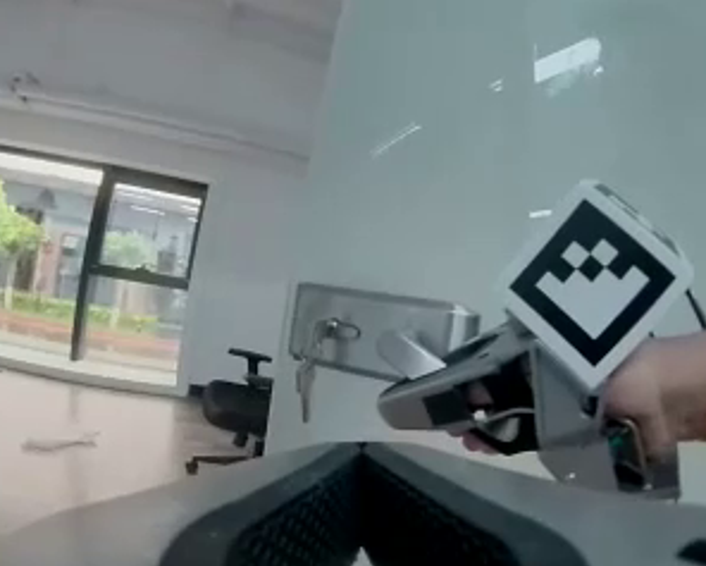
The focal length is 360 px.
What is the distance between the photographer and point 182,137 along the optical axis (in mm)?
2573

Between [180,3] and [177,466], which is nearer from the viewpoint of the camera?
[177,466]

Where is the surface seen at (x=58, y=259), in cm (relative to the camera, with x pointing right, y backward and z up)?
(-258.3, -264.3, 17.8)

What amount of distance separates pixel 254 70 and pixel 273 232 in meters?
1.435

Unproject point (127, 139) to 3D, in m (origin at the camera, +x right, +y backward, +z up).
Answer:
(-1.936, -2.650, 1.207)

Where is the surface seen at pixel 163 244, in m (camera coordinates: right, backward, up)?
(-1.661, -2.929, 0.322)

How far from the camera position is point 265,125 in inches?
109.90

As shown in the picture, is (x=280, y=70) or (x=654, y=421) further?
(x=280, y=70)

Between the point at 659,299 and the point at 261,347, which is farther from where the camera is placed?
the point at 261,347

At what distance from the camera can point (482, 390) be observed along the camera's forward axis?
18.2 centimetres

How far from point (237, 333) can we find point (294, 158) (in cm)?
151.3

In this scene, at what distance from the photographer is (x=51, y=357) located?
2582mm

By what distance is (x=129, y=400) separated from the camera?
98.21 inches

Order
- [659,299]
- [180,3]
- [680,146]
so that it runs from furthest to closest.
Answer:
1. [180,3]
2. [680,146]
3. [659,299]

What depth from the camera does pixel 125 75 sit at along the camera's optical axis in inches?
93.71

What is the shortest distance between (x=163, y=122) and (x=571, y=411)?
9.571 feet

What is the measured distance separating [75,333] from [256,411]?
2284mm

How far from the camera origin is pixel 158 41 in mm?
2455

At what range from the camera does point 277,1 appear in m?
2.539

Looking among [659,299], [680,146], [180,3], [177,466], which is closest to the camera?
[659,299]

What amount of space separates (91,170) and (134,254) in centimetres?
85.5

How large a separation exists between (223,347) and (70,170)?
209.8cm

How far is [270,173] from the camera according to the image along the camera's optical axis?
298.5 cm
